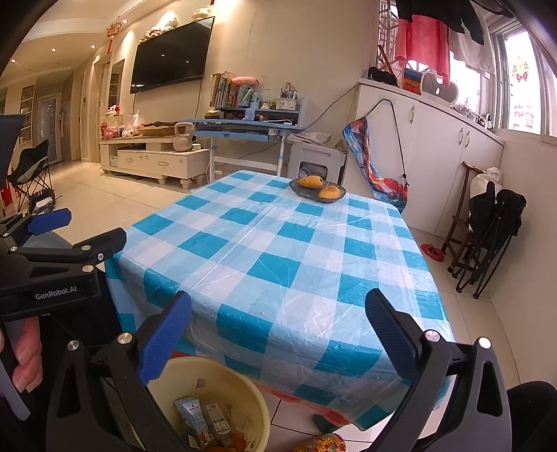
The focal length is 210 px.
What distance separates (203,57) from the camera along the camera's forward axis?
1332 mm

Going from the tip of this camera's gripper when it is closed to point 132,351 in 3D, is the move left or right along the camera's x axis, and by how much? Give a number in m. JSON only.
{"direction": "left", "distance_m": 0.055}

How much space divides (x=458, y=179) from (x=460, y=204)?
17.2cm

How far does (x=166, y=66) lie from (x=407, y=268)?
8.154 feet

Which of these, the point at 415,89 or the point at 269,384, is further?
the point at 415,89

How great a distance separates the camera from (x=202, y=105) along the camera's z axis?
160.1cm

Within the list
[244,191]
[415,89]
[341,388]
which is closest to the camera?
[341,388]

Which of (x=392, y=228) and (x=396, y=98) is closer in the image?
(x=392, y=228)

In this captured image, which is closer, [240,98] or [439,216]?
[439,216]

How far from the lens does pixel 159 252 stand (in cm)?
25.2

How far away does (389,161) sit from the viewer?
46.10 inches

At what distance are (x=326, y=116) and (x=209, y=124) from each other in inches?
32.98

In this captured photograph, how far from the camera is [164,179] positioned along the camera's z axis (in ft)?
5.438

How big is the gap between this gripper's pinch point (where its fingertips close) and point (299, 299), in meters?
0.100

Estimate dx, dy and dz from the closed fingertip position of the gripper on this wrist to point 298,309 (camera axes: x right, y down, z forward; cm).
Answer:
(2.0, 4.1, 7.9)

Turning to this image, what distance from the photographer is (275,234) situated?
34.0 cm

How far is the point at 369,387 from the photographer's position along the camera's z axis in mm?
183

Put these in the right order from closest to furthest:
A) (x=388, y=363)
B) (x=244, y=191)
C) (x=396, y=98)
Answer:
(x=388, y=363) < (x=244, y=191) < (x=396, y=98)

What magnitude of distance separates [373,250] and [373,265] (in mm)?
47

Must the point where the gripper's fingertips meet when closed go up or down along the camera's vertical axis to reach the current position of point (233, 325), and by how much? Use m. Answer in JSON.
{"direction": "down", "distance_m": 0.053}

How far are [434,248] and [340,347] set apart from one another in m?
1.486

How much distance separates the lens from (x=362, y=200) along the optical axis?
0.551m

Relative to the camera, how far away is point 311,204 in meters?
0.474

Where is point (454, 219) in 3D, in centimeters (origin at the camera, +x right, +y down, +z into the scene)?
(119.6, -9.5, 108.7)

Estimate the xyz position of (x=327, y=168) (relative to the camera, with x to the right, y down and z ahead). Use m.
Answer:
(0.320, -0.428, 1.346)

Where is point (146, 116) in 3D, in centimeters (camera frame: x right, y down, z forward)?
(-147.7, -130.9, 180.3)
